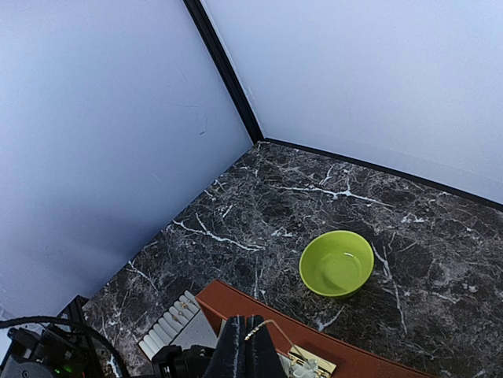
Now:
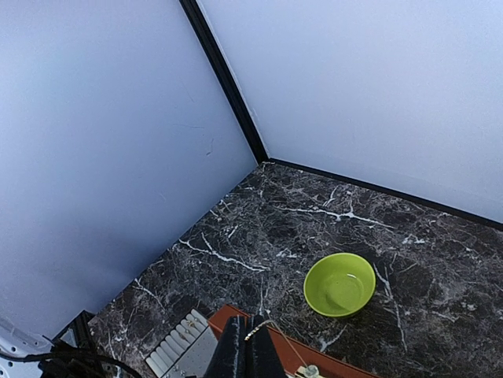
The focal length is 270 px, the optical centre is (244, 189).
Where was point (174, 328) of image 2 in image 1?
[168, 310]
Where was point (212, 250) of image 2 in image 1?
[206, 230]
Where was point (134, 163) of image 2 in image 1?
[126, 143]
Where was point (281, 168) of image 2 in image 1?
[277, 147]
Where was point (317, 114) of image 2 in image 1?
[312, 91]
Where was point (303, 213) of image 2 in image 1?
[299, 191]
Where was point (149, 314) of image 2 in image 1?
[143, 297]
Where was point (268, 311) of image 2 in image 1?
[263, 291]
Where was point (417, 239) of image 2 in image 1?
[416, 218]
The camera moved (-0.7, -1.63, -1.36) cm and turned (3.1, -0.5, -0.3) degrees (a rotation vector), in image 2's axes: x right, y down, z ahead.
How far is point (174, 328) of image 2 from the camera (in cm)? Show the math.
Same point in image 1: (168, 310)
Lens distortion: too large to triangulate
Estimated depth: about 46.3 cm
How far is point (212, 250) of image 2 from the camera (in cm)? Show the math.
Same point in image 1: (206, 230)
Lens distortion: small
Without the rotation = (206, 230) rotated by (-3.1, 0.5, 0.3) degrees = (208, 245)
Disparity in y = 245 - 250 = -5 px, too small to triangulate
Estimated depth: about 62.0 cm
